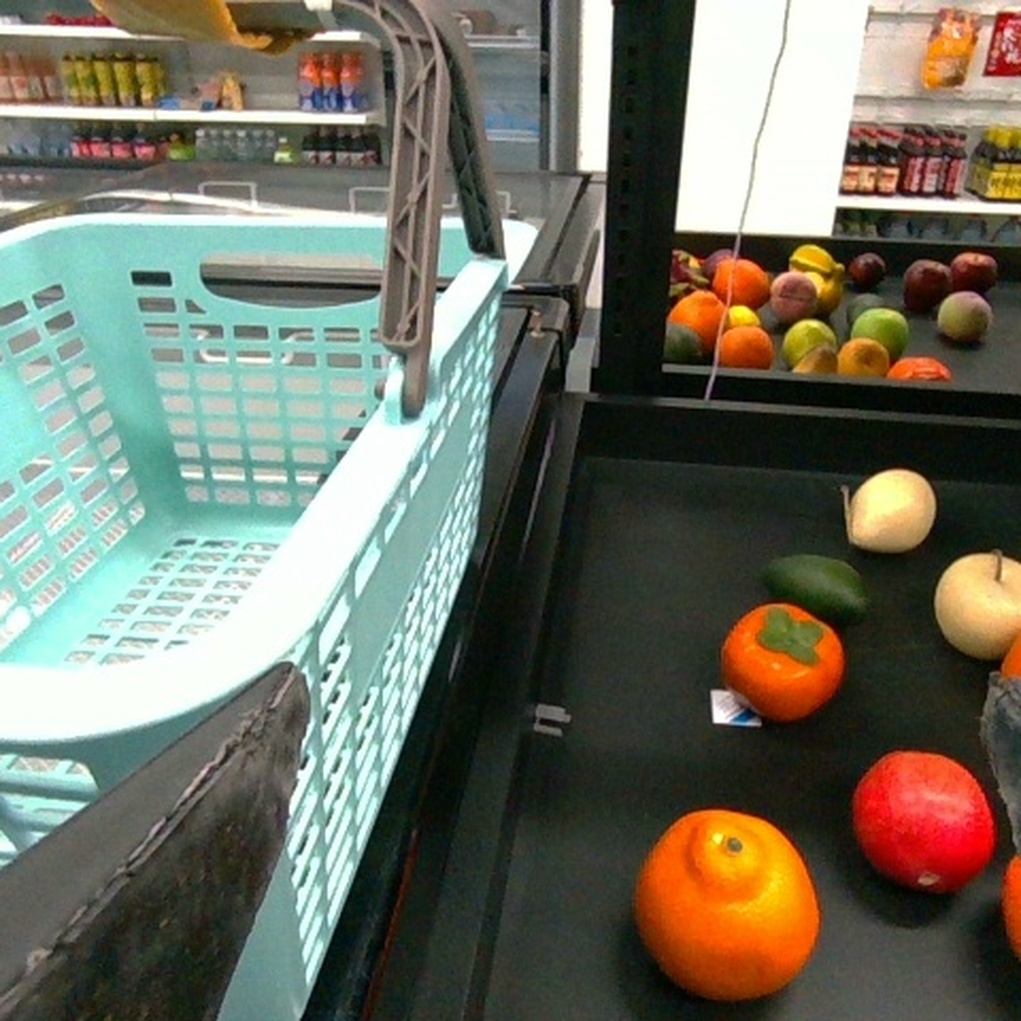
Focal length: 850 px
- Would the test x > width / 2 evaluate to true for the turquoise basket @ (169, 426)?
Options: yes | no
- no
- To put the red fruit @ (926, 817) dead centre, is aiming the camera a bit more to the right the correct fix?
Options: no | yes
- yes
